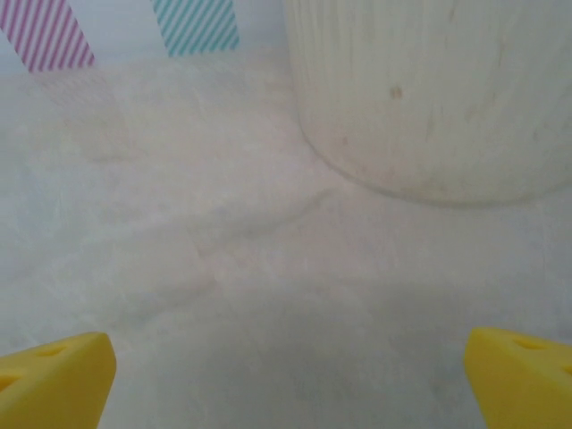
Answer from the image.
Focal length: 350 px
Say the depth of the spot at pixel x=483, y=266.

0.185 m

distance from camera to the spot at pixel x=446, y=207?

0.213 m

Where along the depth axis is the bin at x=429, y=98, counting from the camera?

0.161 m

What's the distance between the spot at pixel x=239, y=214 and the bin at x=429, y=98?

0.127 m

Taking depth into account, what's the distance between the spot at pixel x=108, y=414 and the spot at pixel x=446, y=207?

0.208 m

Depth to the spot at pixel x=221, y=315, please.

0.181 m

